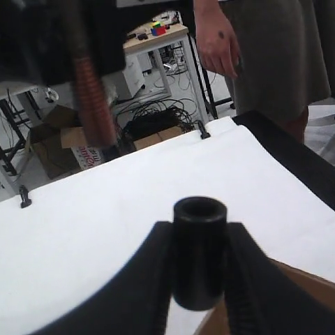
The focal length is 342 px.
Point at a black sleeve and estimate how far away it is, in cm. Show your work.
Pixel: (199, 260)
Edges: (199, 196), (199, 310)
Span in the image = 310 - 196 = 114 px
Actual span ≈ 3.7 cm
Depth = focal length * actual span / span in the image = 342 * 3.7 / 114 = 11.1 cm
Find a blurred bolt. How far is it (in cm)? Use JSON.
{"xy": [90, 94], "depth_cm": 10.0}
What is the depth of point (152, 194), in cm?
64.2
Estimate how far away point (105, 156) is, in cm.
213.5
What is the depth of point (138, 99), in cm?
323.1
